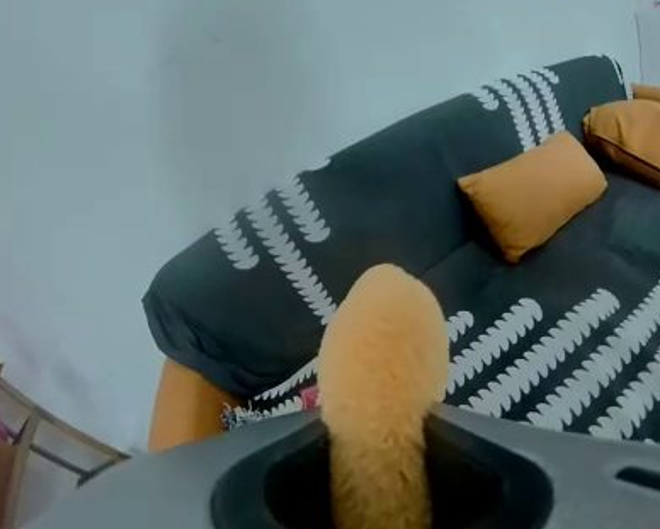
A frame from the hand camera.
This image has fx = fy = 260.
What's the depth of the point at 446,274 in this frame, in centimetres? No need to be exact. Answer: Around 46 centimetres
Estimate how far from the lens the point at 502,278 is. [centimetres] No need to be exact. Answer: Around 39 centimetres
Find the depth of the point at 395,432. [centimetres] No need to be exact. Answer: Around 7 centimetres
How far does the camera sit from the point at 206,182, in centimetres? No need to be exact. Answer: Around 43 centimetres
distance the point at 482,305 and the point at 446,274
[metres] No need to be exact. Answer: Around 0.10 metres
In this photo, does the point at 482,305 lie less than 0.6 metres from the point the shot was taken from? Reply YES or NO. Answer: YES
